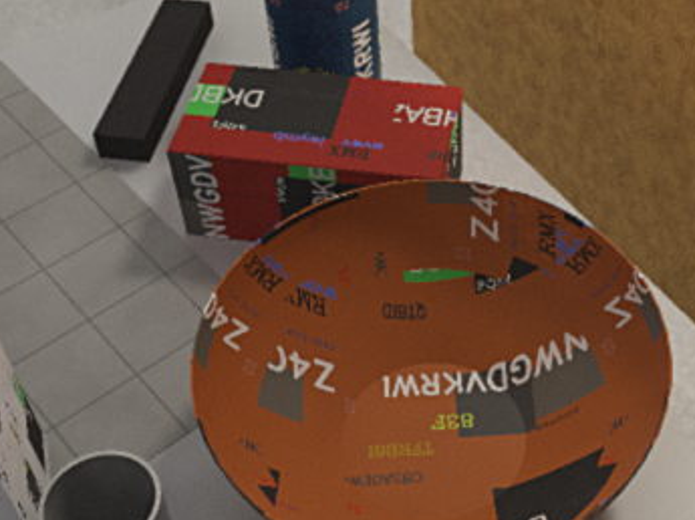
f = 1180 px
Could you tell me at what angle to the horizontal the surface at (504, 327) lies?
~40°
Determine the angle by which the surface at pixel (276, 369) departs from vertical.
~46°
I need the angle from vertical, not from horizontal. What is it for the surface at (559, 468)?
~50°
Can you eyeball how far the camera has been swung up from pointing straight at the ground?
~42°
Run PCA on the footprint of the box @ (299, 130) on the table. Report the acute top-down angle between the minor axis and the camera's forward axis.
~12°
